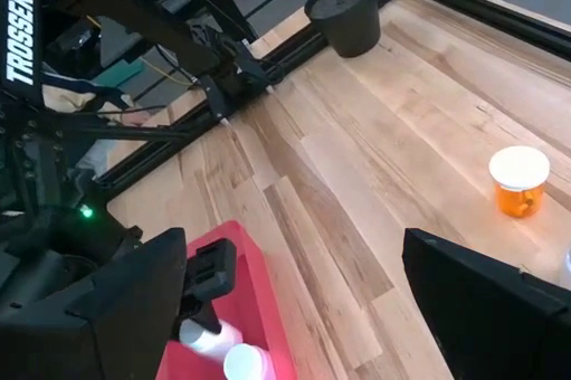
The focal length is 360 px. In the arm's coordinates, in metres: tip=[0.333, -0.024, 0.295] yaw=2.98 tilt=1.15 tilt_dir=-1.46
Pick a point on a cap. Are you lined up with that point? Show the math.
Cap: at (519, 167)
Spot straight below the gripper: below the image
Error right in the image: about 0.111 m
Error up in the image: about 0.164 m
Image right, in the arm's axes = (cos(yaw), sin(yaw)) = (cos(2.98), sin(2.98)) = (-0.987, 0.161)
Image up, in the arm's axes = (-sin(yaw), cos(yaw)) = (-0.161, -0.987)
Move = error right * image right + error up * image up = 0.111 * (-0.987, 0.161) + 0.164 * (-0.161, -0.987) = (-0.136, -0.144) m
New position = tip + move = (0.333, -0.024) + (-0.136, -0.144) = (0.197, -0.168) m
Length of the move = sqrt((-0.136)^2 + (-0.144)^2) = 0.198 m
Lined up (within 0.02 m)? 0.198 >= 0.02, so no
